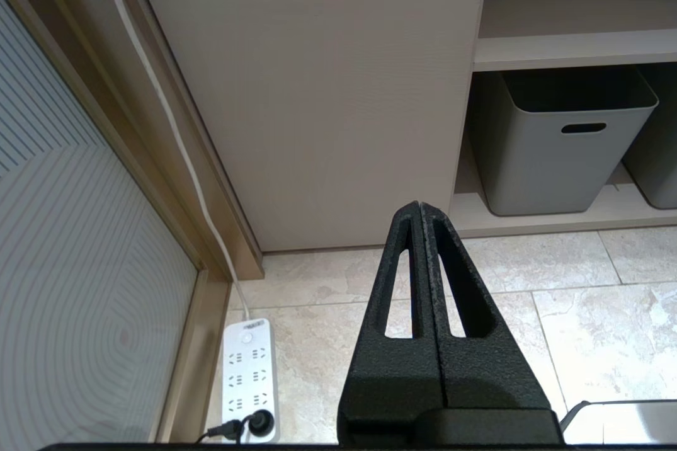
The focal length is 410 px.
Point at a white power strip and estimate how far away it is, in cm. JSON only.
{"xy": [248, 359], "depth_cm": 77.0}
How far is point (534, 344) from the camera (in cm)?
80.2
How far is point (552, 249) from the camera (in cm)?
94.1
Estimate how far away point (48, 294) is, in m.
0.432
